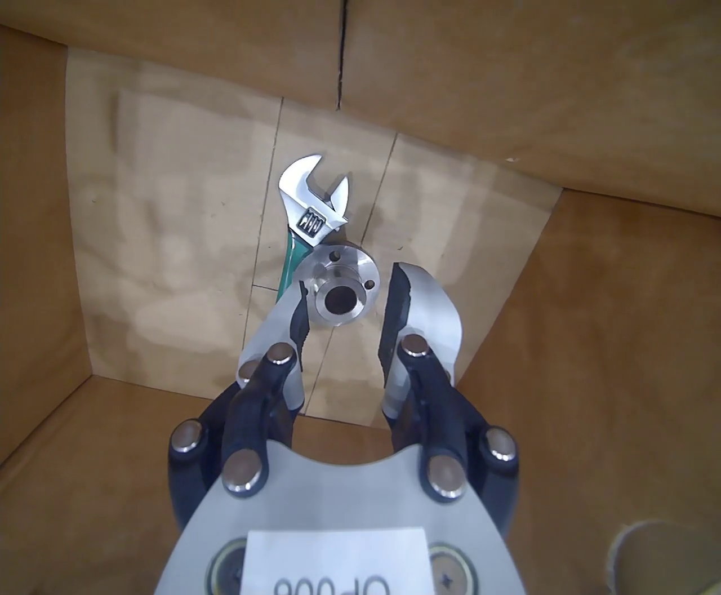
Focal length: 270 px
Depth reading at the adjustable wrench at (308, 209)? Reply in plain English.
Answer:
It's about 0.155 m away.
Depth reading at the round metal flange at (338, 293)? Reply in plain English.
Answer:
It's about 0.156 m away.
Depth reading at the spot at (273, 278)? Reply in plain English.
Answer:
It's about 0.179 m away.
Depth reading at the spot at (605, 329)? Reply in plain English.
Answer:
It's about 0.117 m away.
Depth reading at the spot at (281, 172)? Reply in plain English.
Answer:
It's about 0.153 m away.
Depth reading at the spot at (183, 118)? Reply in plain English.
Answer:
It's about 0.140 m away.
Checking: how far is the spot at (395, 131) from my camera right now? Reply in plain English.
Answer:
Somewhere near 0.145 m.
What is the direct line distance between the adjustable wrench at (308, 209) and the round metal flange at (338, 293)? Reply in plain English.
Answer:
0.051 m or so.
